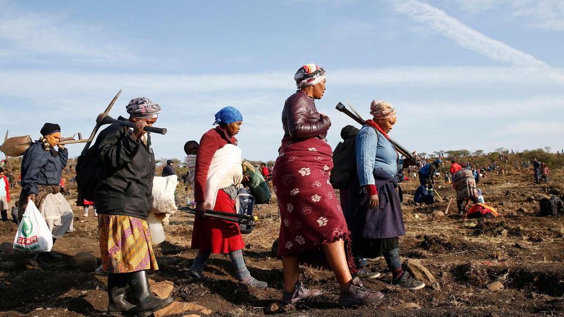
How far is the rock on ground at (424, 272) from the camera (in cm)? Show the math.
Endpoints: (406, 260), (439, 289)
Real span ≈ 40.8 cm
Span in pixels = √((439 - 406)² + (289 - 260)²) = 44 px
Focal length ≈ 550 px
Distance from the camera = focal length × real span / span in pixels = 550 × 40.8 / 44 = 510.0 cm
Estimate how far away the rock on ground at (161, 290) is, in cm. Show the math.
Endpoints: (149, 288), (174, 288)
Real span ≈ 20.8 cm
Span in pixels = 174 - 149 = 25 px
Distance from the camera = focal length × real span / span in pixels = 550 × 20.8 / 25 = 457.6 cm
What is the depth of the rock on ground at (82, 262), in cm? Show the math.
Endpoints: (69, 261), (98, 261)
Real span ≈ 33.8 cm
Span in pixels = 98 - 69 = 29 px
Distance from the camera = focal length × real span / span in pixels = 550 × 33.8 / 29 = 641.0 cm
